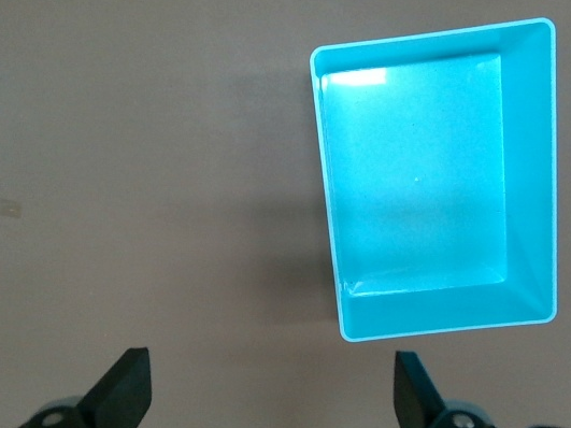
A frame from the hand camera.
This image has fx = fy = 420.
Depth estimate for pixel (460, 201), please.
0.523 m
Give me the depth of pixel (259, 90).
0.516 m
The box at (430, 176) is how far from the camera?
0.520 m
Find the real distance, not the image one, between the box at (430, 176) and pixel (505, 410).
0.353 m
